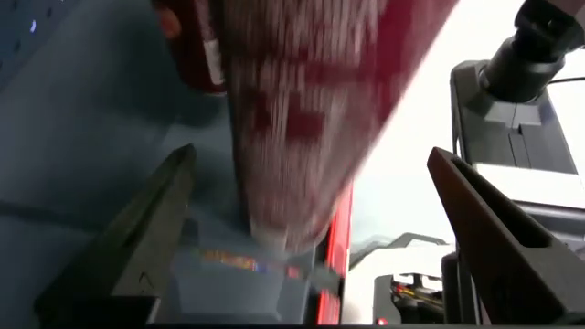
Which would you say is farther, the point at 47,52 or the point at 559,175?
the point at 559,175

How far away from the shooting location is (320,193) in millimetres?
143

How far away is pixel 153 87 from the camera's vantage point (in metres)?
0.275

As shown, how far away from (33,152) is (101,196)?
70mm

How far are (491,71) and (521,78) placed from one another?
0.135 ft

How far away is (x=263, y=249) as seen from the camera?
0.211 metres

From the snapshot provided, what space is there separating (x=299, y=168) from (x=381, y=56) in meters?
0.056

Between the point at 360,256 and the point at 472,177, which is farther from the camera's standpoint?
the point at 360,256

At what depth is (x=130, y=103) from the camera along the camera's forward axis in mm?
264

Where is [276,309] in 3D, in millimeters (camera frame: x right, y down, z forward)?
(-10, 88, 195)

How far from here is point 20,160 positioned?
23.0 centimetres

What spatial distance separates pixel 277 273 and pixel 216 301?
1.68 inches

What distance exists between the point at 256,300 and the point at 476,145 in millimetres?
385

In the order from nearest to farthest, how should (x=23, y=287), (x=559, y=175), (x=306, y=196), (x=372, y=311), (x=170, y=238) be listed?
(x=170, y=238), (x=306, y=196), (x=23, y=287), (x=559, y=175), (x=372, y=311)

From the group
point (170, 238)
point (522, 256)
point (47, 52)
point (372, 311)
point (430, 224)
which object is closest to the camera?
point (522, 256)

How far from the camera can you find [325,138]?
0.109 m

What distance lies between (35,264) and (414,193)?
109.0 centimetres

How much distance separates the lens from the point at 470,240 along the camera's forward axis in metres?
0.100

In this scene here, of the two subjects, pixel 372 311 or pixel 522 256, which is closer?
pixel 522 256

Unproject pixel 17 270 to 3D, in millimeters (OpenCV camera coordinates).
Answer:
(-176, 63, 196)

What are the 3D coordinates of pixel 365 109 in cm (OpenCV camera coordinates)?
(2.4, -2.1, 10.0)

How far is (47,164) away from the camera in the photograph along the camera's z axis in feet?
0.757

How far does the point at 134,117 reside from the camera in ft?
0.844
